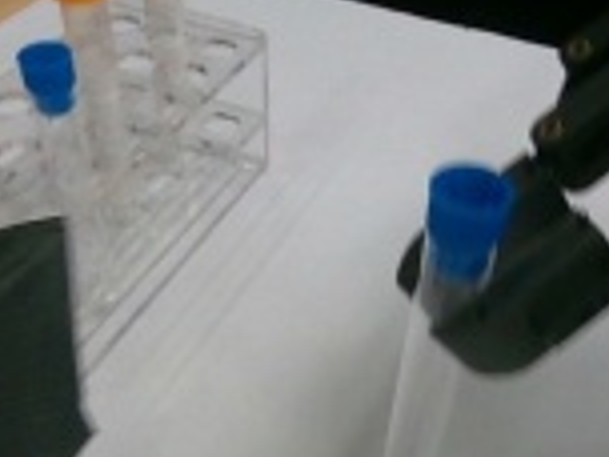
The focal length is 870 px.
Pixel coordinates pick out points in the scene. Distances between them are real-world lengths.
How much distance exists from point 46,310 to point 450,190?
4.10 inches

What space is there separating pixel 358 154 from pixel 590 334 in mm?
150

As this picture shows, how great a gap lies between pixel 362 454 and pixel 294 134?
19.5cm

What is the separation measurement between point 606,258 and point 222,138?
29.1 cm

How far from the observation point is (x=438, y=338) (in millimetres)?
181

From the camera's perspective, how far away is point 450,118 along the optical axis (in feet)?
1.498

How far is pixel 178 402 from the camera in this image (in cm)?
31.7

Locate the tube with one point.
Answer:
(418, 414)

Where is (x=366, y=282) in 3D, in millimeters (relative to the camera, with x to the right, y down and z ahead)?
(27, 23, 364)

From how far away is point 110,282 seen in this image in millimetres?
360

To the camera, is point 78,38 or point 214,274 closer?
point 78,38

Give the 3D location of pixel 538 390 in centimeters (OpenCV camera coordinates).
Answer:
(8.8, 6.1, 31.9)

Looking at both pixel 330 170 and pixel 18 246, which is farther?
pixel 330 170

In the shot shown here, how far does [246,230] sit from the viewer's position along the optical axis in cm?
39.0

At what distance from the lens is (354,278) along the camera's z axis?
0.366m

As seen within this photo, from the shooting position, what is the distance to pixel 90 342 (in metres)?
0.337

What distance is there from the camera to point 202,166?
1.386ft

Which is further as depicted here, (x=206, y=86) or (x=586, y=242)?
(x=206, y=86)
